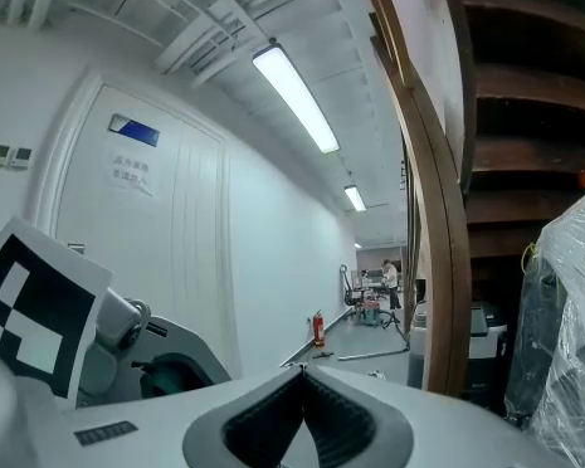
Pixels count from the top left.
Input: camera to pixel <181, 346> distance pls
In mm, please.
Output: 122
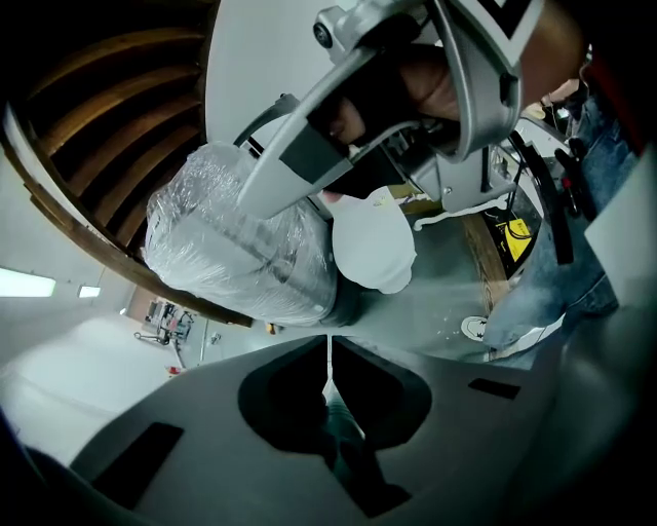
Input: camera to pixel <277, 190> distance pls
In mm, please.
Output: 91
